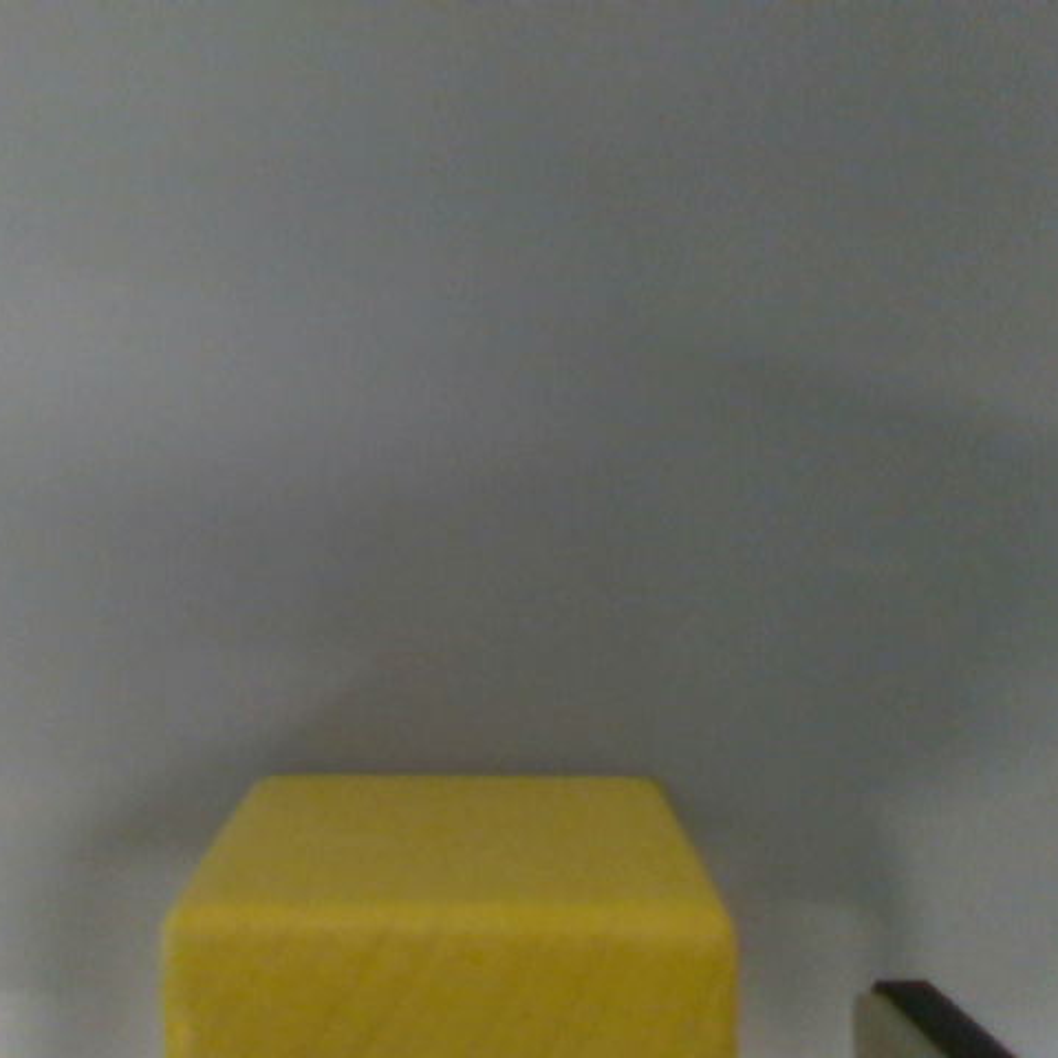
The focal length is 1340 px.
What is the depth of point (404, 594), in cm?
13.8
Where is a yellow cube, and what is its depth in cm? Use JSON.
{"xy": [364, 915], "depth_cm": 9.9}
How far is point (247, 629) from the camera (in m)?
0.138
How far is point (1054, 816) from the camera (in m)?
0.137
